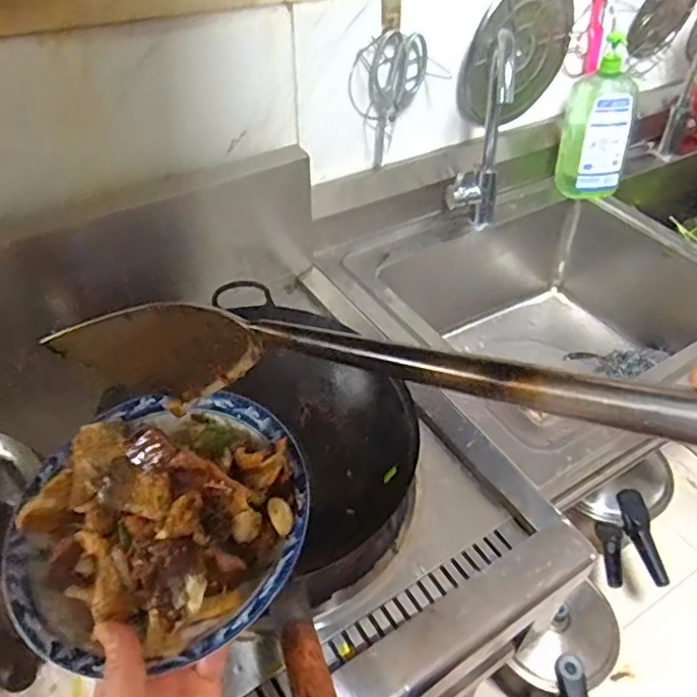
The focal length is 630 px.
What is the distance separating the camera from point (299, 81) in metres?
0.935

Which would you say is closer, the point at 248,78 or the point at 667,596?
the point at 248,78

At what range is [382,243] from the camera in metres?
1.105

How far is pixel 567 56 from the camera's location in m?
1.168

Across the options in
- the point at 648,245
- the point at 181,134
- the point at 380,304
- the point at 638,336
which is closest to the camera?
the point at 181,134

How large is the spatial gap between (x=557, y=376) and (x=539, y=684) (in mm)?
1139

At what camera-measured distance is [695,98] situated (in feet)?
4.195

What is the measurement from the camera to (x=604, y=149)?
3.787 ft

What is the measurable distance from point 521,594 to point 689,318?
2.512 feet

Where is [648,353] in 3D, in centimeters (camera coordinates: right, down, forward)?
(58.0, 0.8, 118.9)

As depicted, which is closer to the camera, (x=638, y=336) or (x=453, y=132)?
(x=453, y=132)

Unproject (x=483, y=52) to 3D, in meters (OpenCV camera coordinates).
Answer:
(0.224, -0.491, 1.029)

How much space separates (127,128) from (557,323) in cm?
90.1

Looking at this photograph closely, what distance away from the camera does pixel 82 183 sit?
33.20 inches

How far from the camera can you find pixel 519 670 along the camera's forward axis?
119.5 centimetres

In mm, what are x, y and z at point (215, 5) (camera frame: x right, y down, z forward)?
(-170, -442, 815)

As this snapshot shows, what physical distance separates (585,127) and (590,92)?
0.214ft

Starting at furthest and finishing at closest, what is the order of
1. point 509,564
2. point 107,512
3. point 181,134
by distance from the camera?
1. point 181,134
2. point 509,564
3. point 107,512

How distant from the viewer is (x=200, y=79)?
85.7 cm

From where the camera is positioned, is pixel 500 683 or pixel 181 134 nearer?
pixel 181 134

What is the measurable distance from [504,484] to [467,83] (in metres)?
0.703

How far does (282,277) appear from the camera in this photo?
3.385 ft

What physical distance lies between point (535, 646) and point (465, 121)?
1.008m
